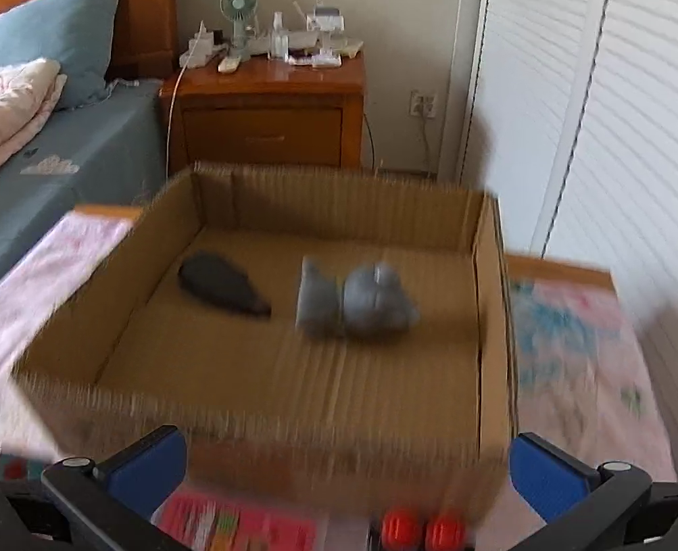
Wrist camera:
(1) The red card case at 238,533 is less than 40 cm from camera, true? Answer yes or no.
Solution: yes
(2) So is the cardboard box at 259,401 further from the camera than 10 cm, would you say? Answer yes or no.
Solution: yes
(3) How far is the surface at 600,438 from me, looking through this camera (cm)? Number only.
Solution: 27.6
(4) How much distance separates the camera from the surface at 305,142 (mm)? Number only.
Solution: 1149
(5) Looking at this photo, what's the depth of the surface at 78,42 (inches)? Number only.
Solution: 39.1
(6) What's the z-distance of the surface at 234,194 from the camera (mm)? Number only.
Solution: 413
